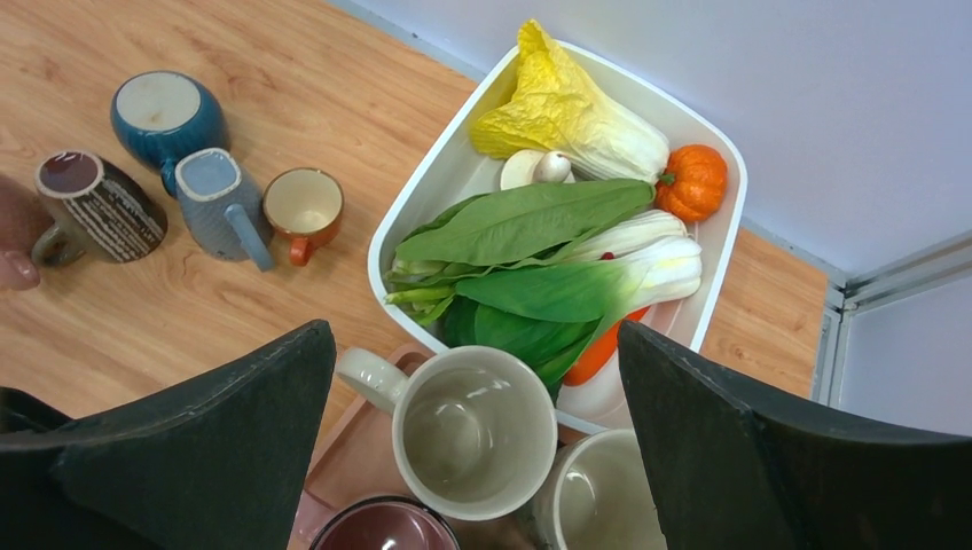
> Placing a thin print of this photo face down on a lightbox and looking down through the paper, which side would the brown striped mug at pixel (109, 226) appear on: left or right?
right
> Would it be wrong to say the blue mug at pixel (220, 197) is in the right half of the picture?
yes
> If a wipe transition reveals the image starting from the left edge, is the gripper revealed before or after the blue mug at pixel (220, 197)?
after
